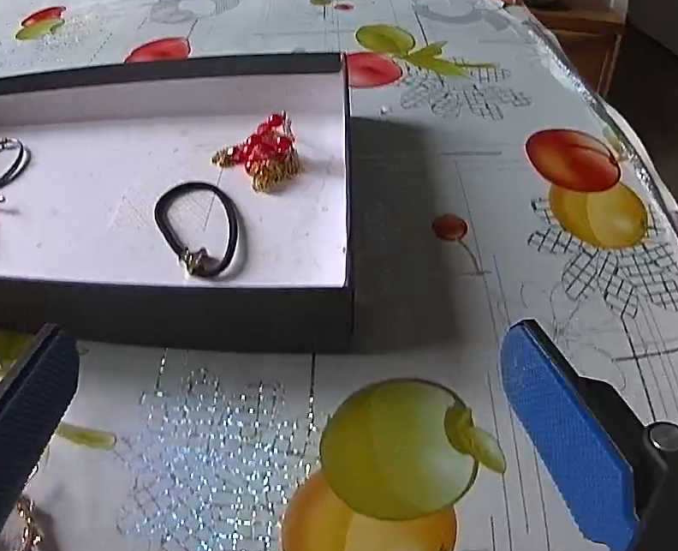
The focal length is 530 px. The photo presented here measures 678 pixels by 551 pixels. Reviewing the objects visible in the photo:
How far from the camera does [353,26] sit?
394 millimetres

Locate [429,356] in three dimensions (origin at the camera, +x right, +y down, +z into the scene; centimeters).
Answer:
(3.5, 3.2, 20.1)

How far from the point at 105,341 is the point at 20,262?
0.239ft

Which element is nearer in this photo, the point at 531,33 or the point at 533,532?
the point at 533,532

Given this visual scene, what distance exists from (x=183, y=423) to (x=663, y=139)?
1.846m

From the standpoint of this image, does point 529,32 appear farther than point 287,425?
Yes

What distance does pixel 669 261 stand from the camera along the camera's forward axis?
0.742 ft

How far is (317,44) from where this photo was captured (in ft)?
1.222

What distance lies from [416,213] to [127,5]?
39.5 cm

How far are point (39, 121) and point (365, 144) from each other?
21.7cm

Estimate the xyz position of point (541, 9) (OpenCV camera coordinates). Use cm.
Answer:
(47.6, -57.5, 102.0)

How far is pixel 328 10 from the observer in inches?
16.36

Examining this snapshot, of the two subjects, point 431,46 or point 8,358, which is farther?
point 431,46

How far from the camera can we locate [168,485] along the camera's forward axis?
16.6 centimetres

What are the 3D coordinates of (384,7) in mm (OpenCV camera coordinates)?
(45, -234, 421)

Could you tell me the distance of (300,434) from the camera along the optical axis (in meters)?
0.181

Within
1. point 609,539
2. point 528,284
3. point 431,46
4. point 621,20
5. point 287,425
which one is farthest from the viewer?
point 621,20

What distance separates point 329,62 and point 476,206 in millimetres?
116

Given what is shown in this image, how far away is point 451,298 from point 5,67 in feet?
1.389

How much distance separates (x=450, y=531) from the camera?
156 mm

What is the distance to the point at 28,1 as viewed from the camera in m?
0.489

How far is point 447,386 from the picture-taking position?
0.631ft

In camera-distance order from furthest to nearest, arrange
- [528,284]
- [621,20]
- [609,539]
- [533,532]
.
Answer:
[621,20], [528,284], [533,532], [609,539]
